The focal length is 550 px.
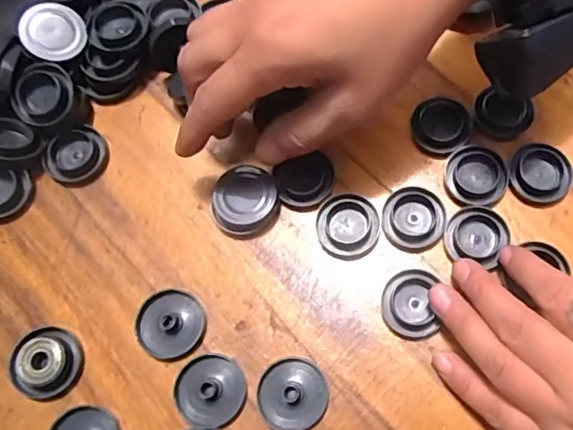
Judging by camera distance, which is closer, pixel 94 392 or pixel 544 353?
pixel 544 353

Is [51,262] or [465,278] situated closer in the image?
[465,278]

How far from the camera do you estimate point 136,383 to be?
275 millimetres

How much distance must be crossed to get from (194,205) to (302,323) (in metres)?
0.087

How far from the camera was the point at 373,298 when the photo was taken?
0.273 m

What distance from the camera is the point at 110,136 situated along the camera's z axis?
1.058 feet

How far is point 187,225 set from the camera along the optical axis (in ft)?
0.976

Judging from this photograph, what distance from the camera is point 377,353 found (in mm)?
262

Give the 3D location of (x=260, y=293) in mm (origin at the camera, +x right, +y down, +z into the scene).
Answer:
(-12, 40, 281)

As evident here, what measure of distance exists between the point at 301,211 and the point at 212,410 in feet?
0.346

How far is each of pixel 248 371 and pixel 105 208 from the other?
0.117m

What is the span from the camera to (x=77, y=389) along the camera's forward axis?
0.278 meters

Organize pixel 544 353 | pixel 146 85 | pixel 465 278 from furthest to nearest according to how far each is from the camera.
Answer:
pixel 146 85 → pixel 465 278 → pixel 544 353

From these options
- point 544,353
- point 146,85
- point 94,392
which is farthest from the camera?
point 146,85

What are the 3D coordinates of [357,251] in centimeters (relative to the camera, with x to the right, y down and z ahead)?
(3.7, 1.9, 27.7)

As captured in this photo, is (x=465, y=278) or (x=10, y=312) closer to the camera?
(x=465, y=278)

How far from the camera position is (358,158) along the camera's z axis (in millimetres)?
296

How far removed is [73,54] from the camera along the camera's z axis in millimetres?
319

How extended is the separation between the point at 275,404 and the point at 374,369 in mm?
49

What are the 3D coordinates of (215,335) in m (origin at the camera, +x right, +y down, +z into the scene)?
(-0.034, 0.059, 0.278)

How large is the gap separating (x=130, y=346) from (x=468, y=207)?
18.2cm

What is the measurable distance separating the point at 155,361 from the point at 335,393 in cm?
8.9

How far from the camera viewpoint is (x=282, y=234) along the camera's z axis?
289 mm
